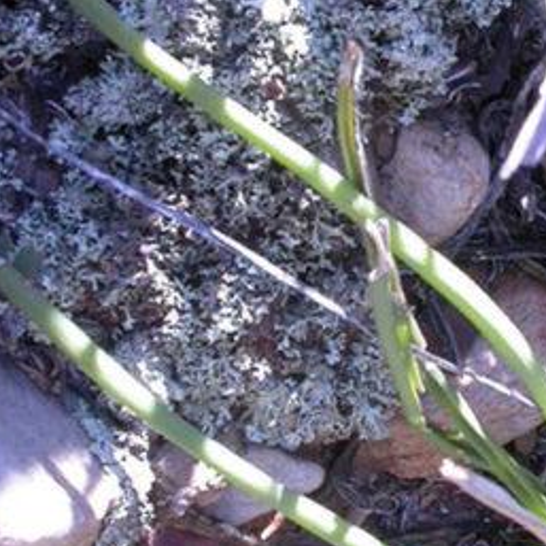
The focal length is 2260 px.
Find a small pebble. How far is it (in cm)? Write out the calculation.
Pixel: (434, 179)
Edges: (423, 236), (445, 124)
Size in the image = √((445 - 423)² + (236 - 124)²) = 114 px
Real size ≈ 2.7 cm
Distance = focal length × real size / size in the image = 2260 × 2.7 / 114 = 53.5 cm
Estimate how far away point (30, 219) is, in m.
0.525
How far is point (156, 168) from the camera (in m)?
0.534
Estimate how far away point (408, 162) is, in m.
0.542
